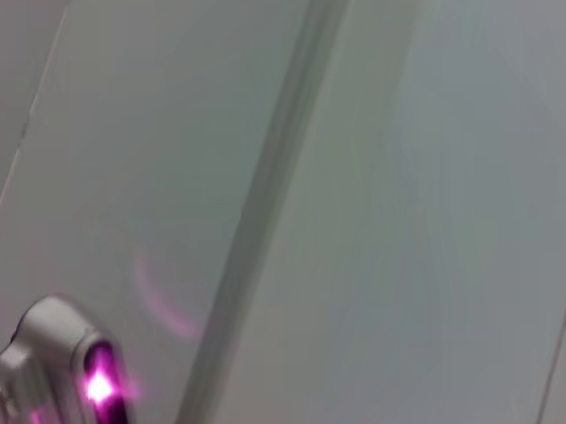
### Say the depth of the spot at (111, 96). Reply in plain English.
Seen from the camera, the spot at (111, 96) lies at a depth of 46.4 in.

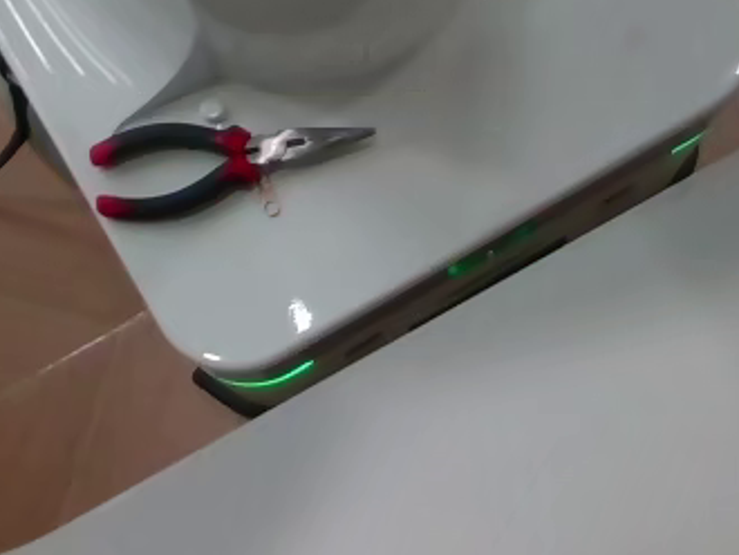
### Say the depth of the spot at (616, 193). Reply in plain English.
Seen from the camera, the spot at (616, 193) lies at a depth of 32.3 in.

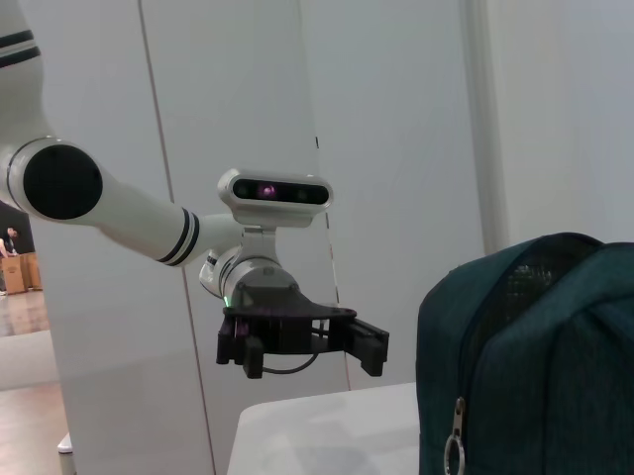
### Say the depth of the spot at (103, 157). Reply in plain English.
Seen from the camera, the spot at (103, 157) lies at a depth of 55.5 in.

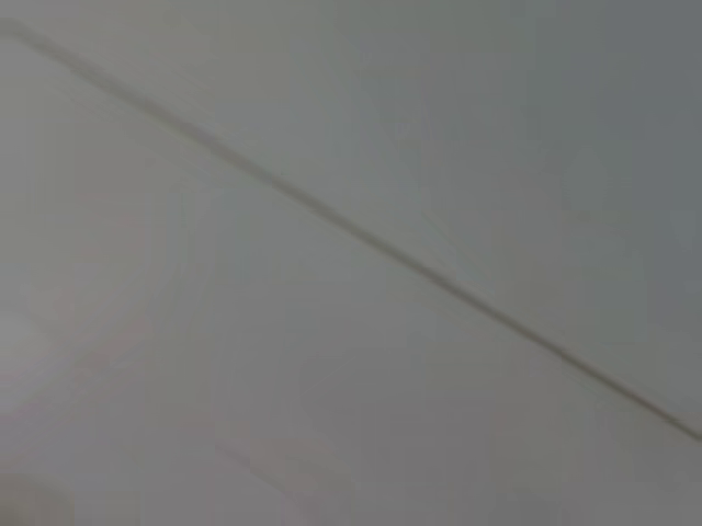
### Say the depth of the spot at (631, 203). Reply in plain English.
Seen from the camera, the spot at (631, 203) lies at a depth of 14.2 in.

